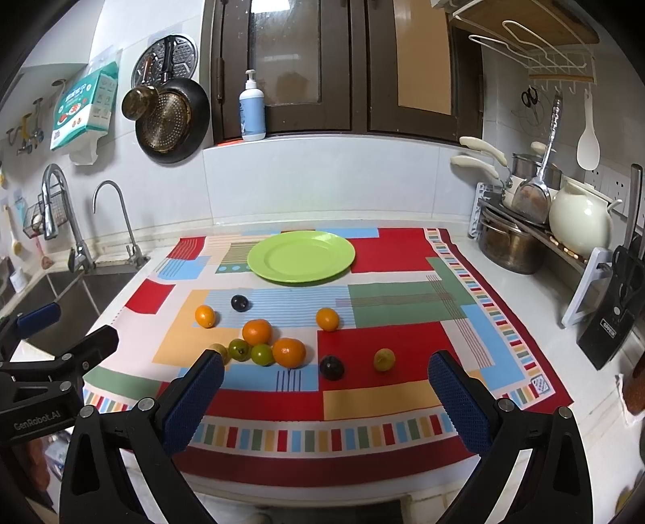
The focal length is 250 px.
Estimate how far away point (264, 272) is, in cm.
44.8
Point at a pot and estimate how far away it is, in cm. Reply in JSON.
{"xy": [510, 245], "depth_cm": 45.2}
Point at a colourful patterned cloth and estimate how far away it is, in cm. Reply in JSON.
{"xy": [403, 306], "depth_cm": 38.3}
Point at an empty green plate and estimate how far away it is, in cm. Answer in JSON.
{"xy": [301, 256], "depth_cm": 51.7}
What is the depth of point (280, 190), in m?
0.569
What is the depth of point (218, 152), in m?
0.504
